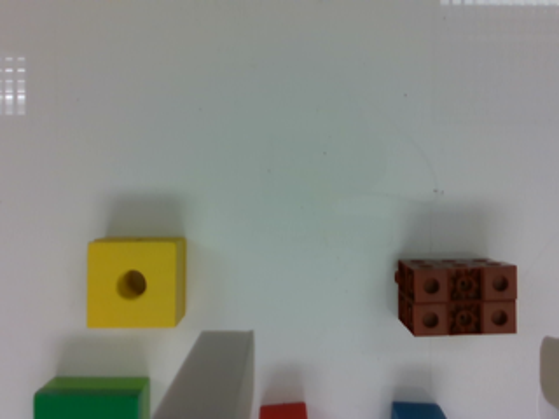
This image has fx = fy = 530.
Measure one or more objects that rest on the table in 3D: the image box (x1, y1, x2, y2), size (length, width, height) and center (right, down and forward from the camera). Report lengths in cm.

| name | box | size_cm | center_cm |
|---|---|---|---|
| red block | [395, 258, 517, 335] | [6.0, 4.0, 3.9] | [10.1, 4.9, 31.4] |
| yellow block with hole | [87, 237, 187, 328] | [5.1, 5.0, 3.0] | [-8.2, 4.1, 31.8] |

